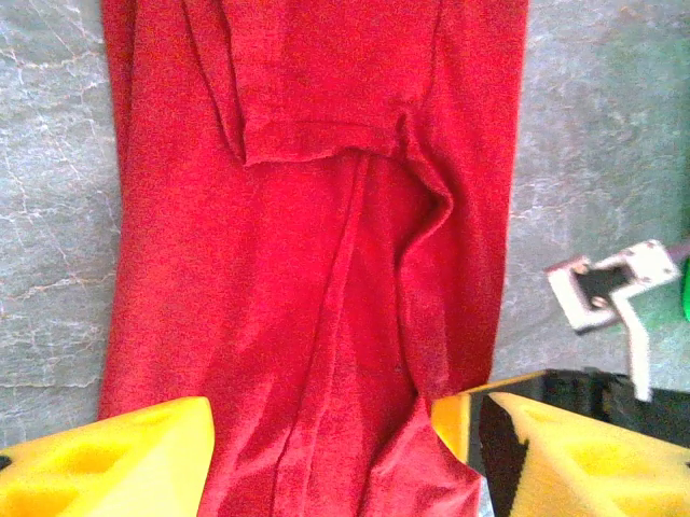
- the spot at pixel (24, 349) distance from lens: 16.3 cm.
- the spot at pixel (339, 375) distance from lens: 23.1 cm.
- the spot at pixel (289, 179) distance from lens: 20.5 cm.
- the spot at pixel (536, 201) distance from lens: 30.8 cm.
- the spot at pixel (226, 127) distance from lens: 18.8 cm.
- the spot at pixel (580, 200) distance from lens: 33.6 cm.
